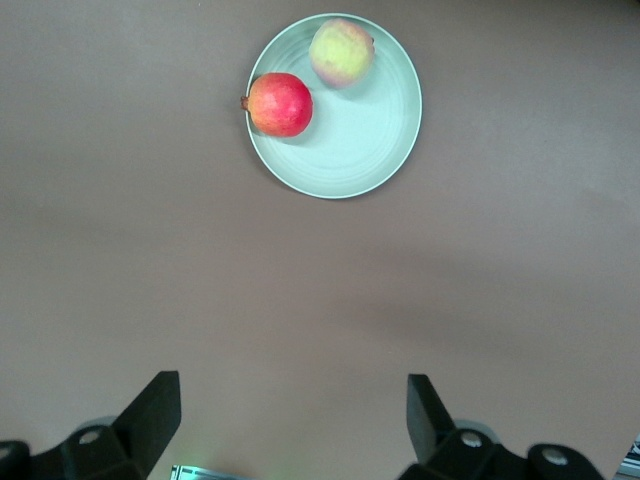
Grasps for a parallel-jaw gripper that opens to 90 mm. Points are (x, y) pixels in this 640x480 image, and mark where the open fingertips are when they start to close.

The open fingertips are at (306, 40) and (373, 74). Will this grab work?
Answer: Yes

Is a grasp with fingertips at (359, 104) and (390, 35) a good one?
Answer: No

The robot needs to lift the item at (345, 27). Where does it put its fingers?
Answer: [[304, 41], [376, 69]]

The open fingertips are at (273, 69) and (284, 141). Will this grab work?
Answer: Yes

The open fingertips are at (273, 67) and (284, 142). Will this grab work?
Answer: Yes

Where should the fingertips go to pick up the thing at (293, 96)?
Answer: [[255, 132], [302, 75]]

